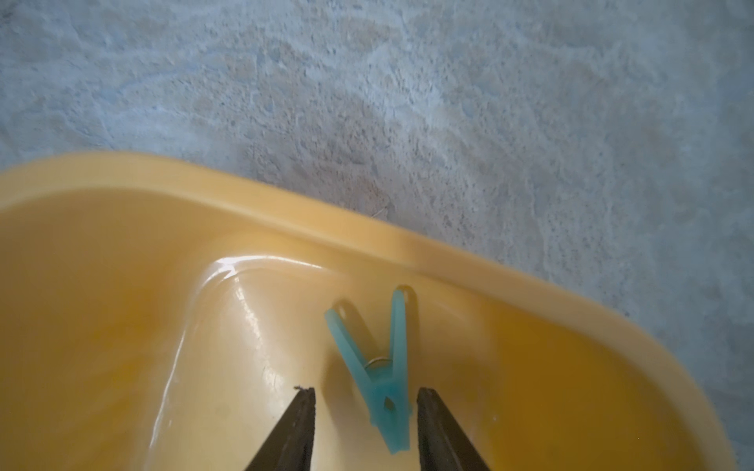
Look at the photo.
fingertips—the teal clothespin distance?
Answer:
~0.4 inches
